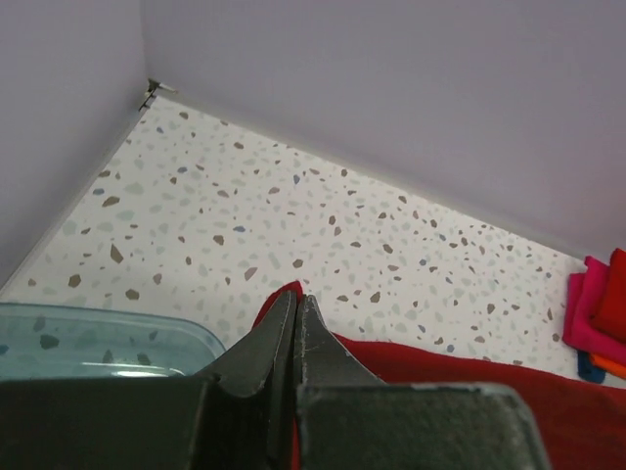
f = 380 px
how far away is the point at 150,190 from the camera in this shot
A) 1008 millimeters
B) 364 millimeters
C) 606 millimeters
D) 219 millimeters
C

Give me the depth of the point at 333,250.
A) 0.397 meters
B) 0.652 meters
B

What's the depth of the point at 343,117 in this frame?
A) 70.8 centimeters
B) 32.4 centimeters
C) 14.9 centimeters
A

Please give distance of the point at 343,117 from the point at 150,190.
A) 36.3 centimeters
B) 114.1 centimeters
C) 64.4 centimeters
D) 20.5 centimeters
A

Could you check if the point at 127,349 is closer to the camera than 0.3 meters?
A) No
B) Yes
A

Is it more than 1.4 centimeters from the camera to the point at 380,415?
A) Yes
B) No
A

